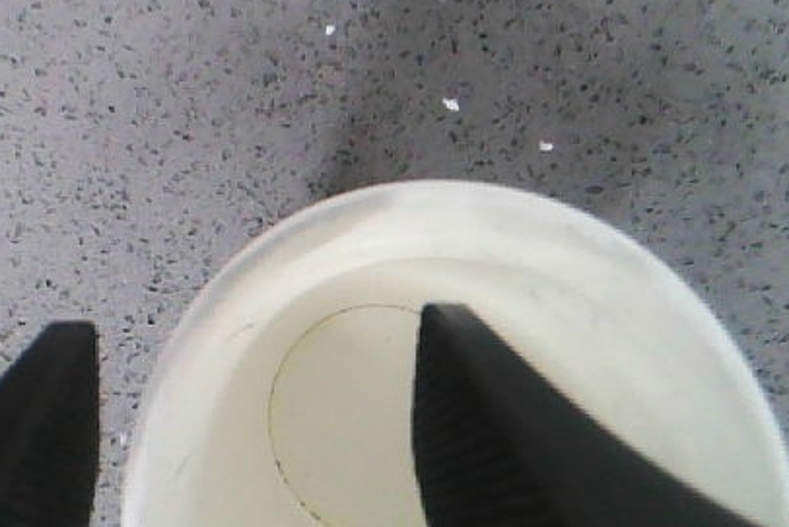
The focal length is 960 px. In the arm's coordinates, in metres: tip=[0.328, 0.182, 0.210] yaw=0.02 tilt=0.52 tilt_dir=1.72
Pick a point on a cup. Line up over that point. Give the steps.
Cup: pixel (271, 500)
Spot straight below the gripper: (276, 334)
Offset right in the picture ≈ -0.003 m
Offset up in the picture ≈ -0.041 m
Picture right, in the arm's axes = (cos(yaw), sin(yaw)) = (cos(0.02), sin(0.02)) = (1.000, 0.020)
Picture up, in the arm's axes = (-sin(yaw), cos(yaw)) = (-0.020, 1.000)
Move = offset right × picture right + offset up × picture up = -0.003 × (1.000, 0.020) + (-0.041) × (-0.020, 1.000) = (-0.002, -0.041) m
New position = tip + move = (0.328, 0.182) + (-0.002, -0.041) = (0.326, 0.141) m
Length of the move = √((-0.002)² + (-0.041)²) = 0.041 m
Lined up before moving (within 0.02 m)? 0.041 ≥ 0.02, so no
